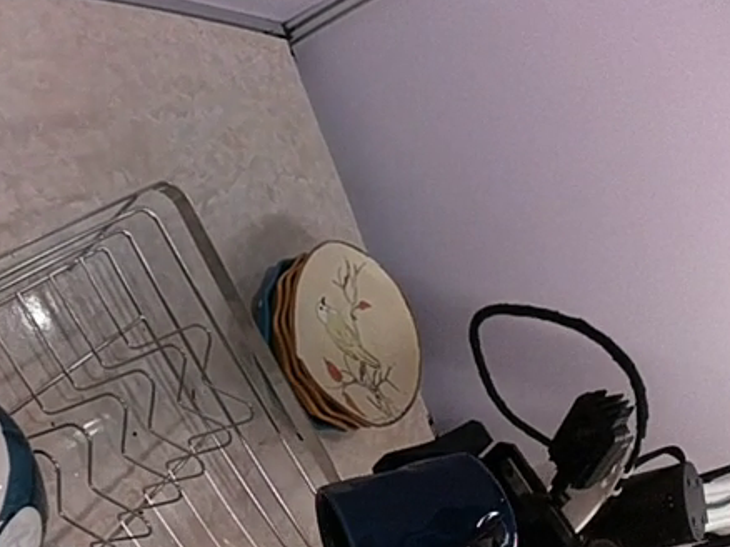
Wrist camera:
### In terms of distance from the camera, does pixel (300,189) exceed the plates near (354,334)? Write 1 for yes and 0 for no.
1

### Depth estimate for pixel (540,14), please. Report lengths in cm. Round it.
74

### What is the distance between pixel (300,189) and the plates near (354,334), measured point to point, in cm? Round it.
21

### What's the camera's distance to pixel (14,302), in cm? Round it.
36

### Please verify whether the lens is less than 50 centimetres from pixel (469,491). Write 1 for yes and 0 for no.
1

